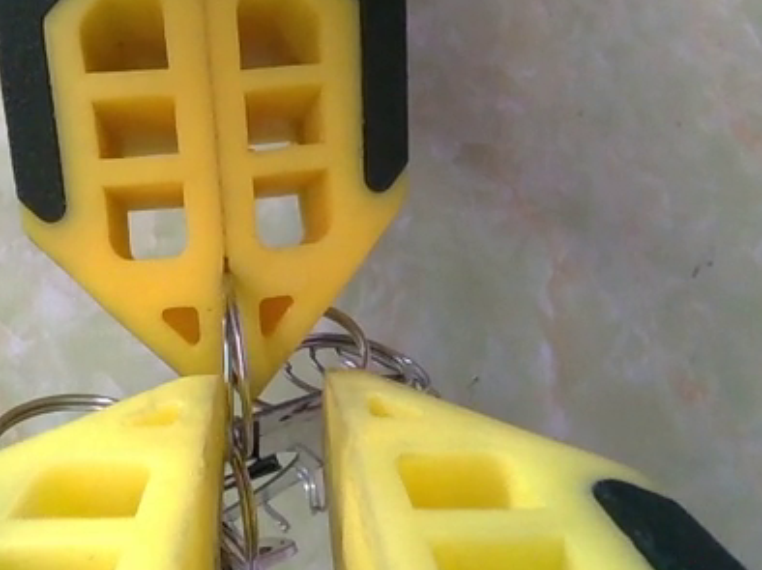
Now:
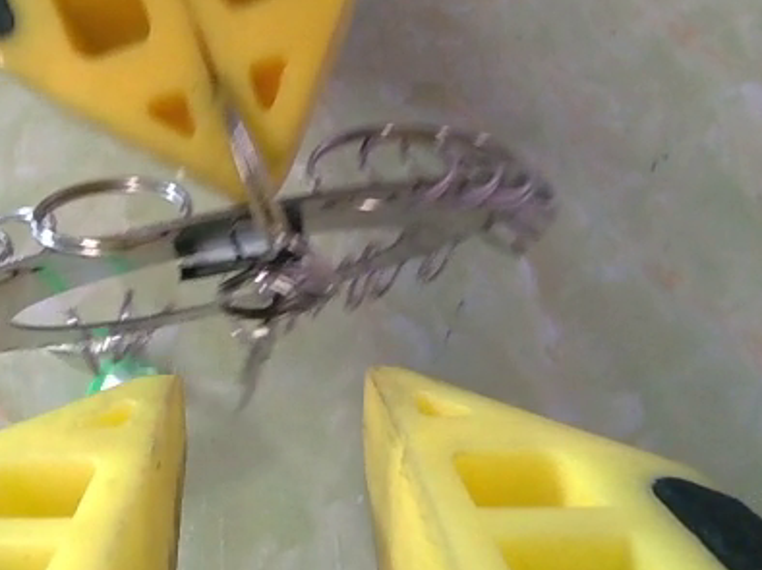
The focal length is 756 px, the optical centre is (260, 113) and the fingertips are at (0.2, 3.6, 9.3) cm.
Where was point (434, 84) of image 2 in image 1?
[485, 146]
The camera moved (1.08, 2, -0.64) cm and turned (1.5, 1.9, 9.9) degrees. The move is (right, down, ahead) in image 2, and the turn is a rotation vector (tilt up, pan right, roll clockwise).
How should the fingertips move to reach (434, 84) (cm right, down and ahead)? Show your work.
Match in image 1: (485, 146)
Lens distortion: small
With the camera's turn undone = (485, 146) rotated by (-1.5, -1.9, -9.9) degrees = (462, 129)
Shift in y = 129 − 84 = 45 px
Pixels from centre = 129 − 113 = 16 px
Depth = (focal length × move down − pixels from centre × move ahead) / shift = (756 × 2 − 16 × (-0.64)) / 45 = (1512 − (-10.24)) / 45 = 1522.24 / 45 = 33.8 cm
Right of the camera = (x − centre x) × depth / focal length = (434 − 260) × 33.8 / 756 = 7.8 cm
Down from the camera = (y − centre y) × depth / focal length = (84 − 113) × 33.8 / 756 = -1.3 cm
Offset = (right, down, depth) − fingertips = (7.8, -1.3, 33.8) − (0.2, 3.6, 9.3) = (7.6, -4.9, 24.5) cm
Between the fingers? no
